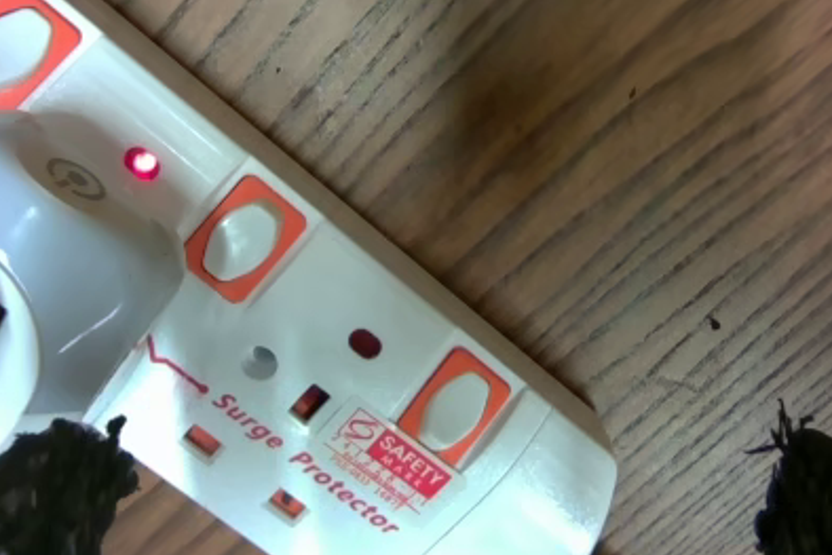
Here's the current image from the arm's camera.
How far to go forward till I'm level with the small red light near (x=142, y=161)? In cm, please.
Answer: Around 5.0 centimetres to go.
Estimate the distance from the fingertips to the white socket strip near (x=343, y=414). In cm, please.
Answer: The gap is 5.0 centimetres.
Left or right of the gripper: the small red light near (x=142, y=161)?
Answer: It's left for the small red light near (x=142, y=161).
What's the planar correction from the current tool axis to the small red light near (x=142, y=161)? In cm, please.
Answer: Move 5.8 centimetres left and 2.6 centimetres up.
